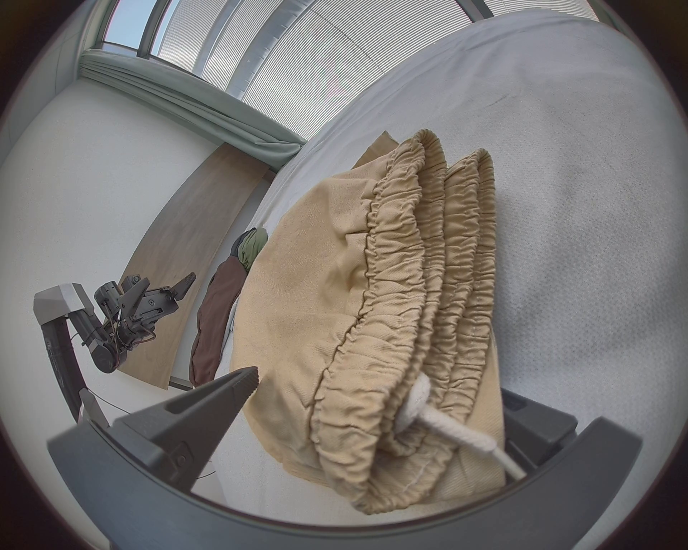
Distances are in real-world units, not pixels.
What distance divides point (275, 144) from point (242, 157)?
0.933 ft

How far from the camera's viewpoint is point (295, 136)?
1012 millimetres

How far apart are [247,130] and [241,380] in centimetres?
139.9

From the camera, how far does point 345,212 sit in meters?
0.111

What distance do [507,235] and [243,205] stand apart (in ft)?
4.129

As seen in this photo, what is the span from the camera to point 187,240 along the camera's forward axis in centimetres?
77.8

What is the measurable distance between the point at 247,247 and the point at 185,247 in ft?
2.168

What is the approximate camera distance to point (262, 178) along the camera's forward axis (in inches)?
46.10

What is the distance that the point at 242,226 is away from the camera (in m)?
1.005

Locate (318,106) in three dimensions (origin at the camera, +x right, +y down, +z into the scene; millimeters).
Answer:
(-148, -1020, 870)

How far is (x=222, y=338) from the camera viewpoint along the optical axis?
1.180 feet

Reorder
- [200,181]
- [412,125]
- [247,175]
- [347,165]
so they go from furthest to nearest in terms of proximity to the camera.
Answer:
[247,175]
[200,181]
[347,165]
[412,125]

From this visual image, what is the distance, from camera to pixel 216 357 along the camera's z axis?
0.344m

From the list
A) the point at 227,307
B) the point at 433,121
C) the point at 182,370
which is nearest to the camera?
the point at 433,121

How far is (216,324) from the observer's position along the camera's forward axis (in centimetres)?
37.8

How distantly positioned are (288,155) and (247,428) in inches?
52.38

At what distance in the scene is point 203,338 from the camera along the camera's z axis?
39.0 cm

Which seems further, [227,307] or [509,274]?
[227,307]

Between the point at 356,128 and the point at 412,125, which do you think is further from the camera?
the point at 356,128

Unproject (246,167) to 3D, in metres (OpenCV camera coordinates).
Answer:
(-0.666, -0.749, 1.087)

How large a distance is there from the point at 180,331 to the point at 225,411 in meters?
0.953

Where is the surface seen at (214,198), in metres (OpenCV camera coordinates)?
(-0.756, -0.459, 0.915)

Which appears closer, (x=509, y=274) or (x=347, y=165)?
(x=509, y=274)
